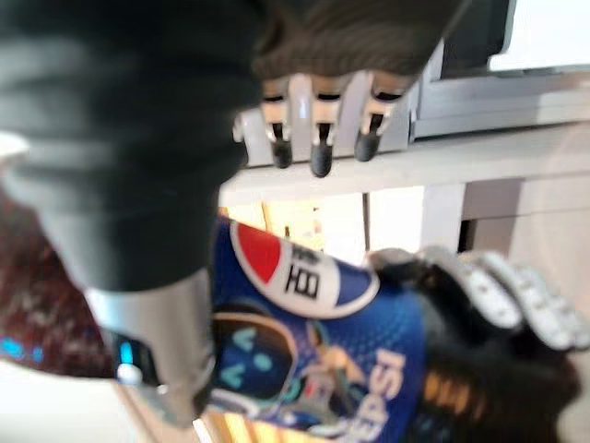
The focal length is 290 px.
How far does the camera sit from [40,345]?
0.274ft

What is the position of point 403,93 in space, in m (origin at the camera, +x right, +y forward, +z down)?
(0.050, 0.120, -0.058)

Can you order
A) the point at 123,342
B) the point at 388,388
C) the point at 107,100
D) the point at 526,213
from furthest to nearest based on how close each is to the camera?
the point at 526,213 > the point at 388,388 > the point at 123,342 > the point at 107,100

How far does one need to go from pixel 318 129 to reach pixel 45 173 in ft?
0.45

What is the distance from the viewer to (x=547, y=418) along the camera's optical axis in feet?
0.30

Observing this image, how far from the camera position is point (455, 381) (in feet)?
0.31

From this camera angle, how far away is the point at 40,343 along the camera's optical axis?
0.08 m

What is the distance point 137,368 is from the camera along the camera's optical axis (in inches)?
2.74

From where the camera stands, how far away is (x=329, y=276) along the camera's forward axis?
0.339 feet

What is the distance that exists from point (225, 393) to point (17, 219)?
0.08m

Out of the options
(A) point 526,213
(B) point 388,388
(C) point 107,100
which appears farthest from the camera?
(A) point 526,213

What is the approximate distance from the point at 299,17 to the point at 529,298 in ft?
0.40

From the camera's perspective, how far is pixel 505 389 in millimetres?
94

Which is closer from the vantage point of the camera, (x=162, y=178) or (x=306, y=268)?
(x=162, y=178)

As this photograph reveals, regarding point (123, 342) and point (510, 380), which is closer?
point (123, 342)

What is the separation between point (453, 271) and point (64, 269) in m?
0.13

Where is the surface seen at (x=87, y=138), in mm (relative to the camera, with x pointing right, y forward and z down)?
(-30, 46, -15)

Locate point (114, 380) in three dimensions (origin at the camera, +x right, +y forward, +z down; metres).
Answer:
(-0.050, 0.089, 0.044)

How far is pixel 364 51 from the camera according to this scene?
78 millimetres

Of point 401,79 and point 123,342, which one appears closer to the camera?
point 123,342

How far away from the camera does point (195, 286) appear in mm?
68

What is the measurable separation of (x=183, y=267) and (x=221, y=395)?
0.172ft

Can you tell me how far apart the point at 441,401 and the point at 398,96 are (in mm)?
114
